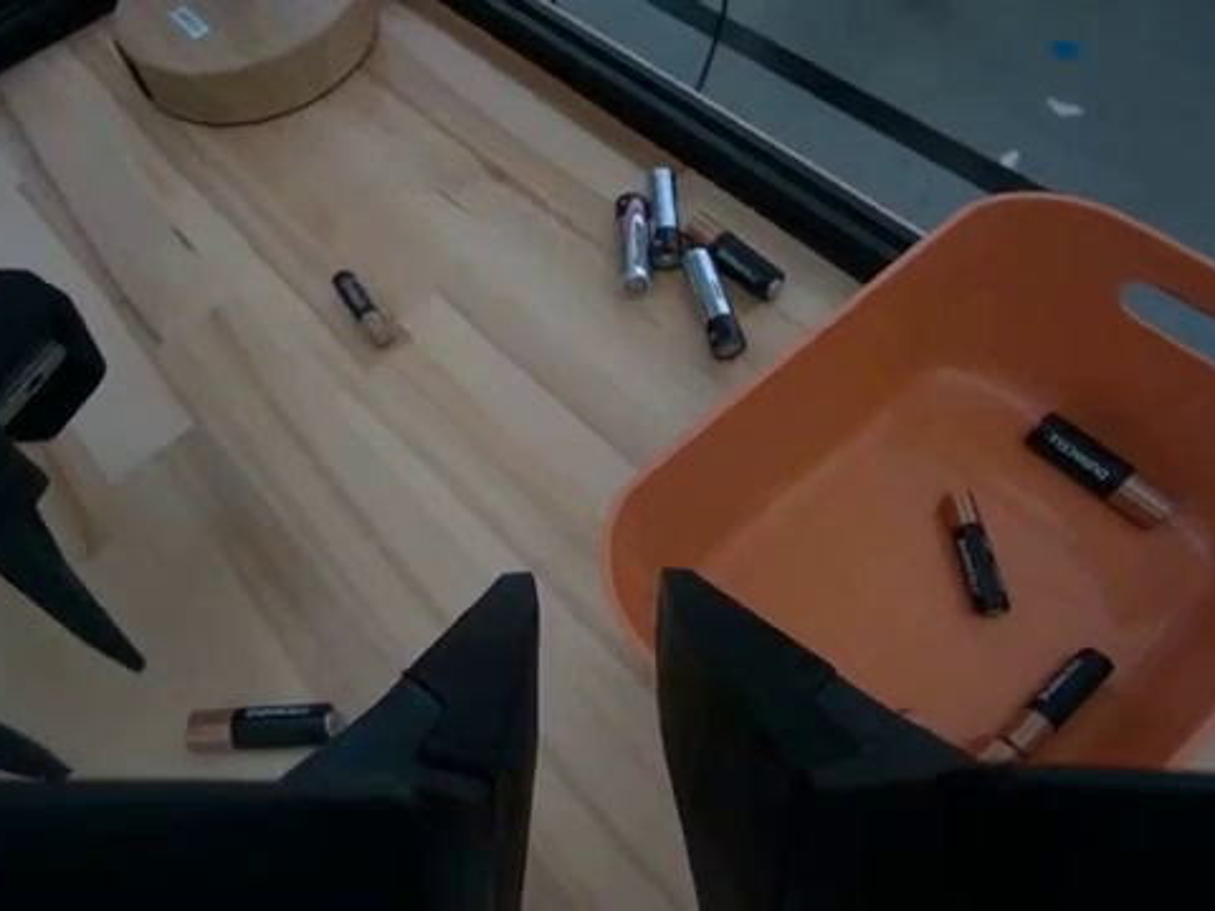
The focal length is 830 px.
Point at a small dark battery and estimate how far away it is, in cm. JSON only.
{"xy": [960, 509], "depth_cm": 28.3}
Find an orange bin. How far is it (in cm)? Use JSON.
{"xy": [988, 337], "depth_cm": 29.8}
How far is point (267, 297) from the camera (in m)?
0.38
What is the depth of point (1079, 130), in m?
1.48
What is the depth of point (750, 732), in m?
0.07
